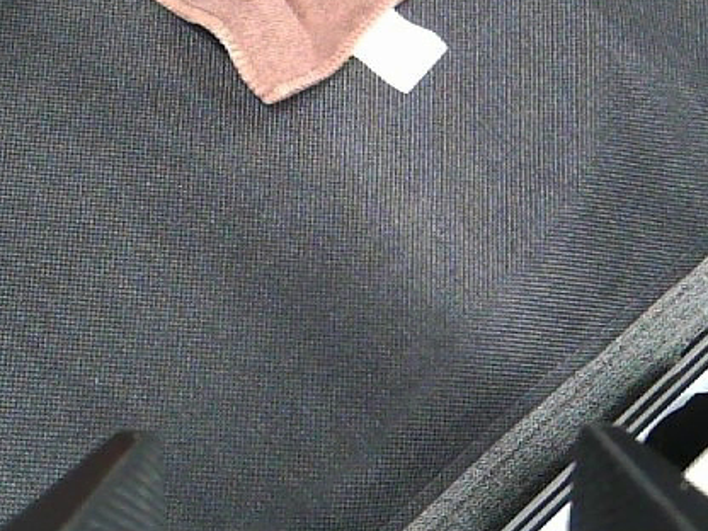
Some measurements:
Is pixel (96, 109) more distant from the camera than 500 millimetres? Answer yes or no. no
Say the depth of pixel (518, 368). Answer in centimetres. The camera is 32 centimetres from pixel (518, 368).
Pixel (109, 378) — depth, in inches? Looks like 12 inches.
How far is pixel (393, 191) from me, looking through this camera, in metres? Somewhere near 0.33 metres.
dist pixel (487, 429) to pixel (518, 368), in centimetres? Approximately 3 centimetres.
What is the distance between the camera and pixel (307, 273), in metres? It's about 0.32 metres away.
